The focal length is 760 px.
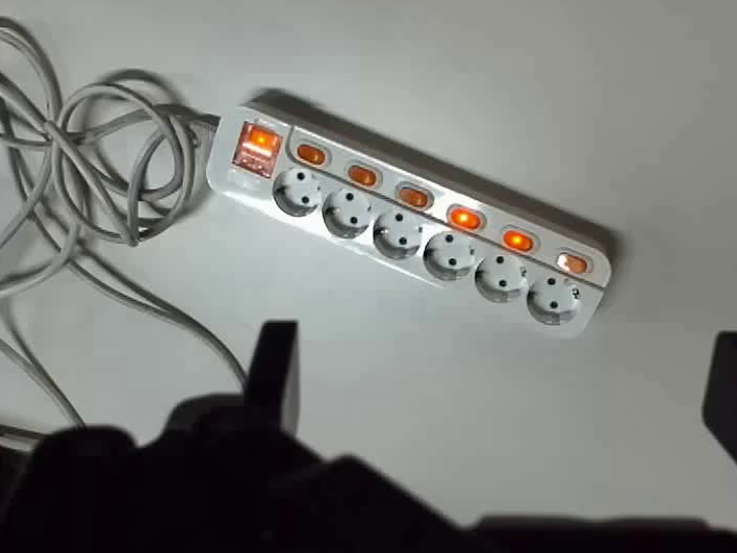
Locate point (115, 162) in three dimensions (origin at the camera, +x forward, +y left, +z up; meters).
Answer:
(0.649, 0.216, 0.097)

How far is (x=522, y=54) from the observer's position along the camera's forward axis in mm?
557

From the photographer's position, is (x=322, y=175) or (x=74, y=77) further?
(x=74, y=77)

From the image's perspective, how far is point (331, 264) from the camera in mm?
637

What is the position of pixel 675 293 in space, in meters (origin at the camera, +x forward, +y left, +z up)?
(0.589, -0.235, -0.013)

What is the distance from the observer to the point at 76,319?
0.70 metres

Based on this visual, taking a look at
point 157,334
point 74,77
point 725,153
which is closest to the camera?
point 725,153

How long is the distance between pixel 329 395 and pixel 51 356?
27.2 cm

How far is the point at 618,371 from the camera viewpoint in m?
0.62

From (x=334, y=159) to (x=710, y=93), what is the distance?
27.3cm

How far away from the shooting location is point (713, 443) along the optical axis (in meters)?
0.62

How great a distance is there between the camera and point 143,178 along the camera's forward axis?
64.8 centimetres

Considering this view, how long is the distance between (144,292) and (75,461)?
59.9cm

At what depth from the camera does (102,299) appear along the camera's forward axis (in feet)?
2.27

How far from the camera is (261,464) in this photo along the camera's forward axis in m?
0.11

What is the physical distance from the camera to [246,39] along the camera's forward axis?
1.949ft

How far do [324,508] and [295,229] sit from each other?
55.1cm

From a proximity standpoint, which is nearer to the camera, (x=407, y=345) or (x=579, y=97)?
(x=579, y=97)

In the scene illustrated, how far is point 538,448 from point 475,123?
28.0 cm

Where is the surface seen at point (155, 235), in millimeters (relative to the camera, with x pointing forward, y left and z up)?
(661, 185, 35)

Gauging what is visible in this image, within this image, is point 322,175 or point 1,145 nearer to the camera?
point 322,175

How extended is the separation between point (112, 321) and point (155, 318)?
46 millimetres

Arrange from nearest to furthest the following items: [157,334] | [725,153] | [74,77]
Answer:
[725,153]
[74,77]
[157,334]
